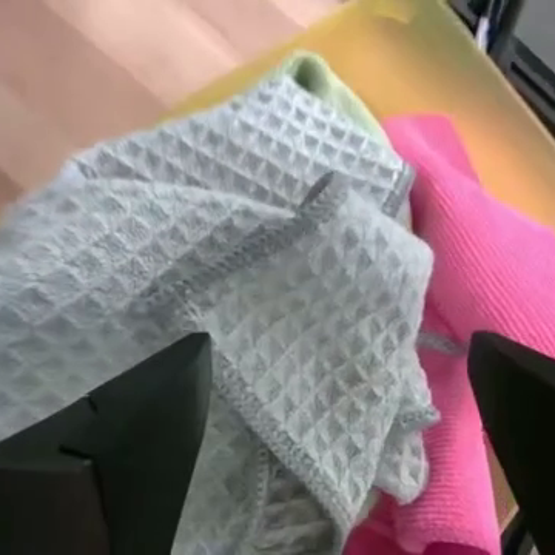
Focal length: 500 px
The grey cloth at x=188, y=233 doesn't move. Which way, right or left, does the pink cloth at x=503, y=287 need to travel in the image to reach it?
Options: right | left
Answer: left
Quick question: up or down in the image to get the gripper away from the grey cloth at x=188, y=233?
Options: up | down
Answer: down
